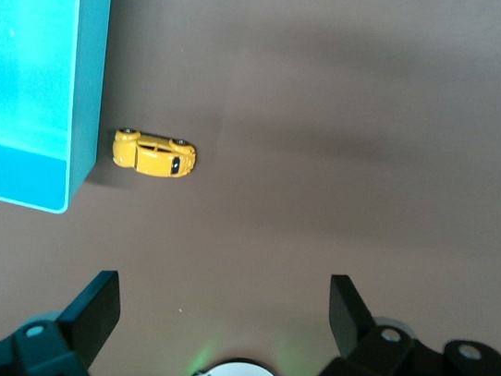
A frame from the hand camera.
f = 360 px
If the goal is clearance from the yellow beetle car, is the correct sideways move for the gripper right or left?
Options: left | right
=> right
Should the gripper move down or up in the image if it needs to close in on the yellow beetle car?
Options: up | down
=> up
Advancing 9 inches: do the gripper fingertips pass the yellow beetle car?
Options: Yes | No
=> No
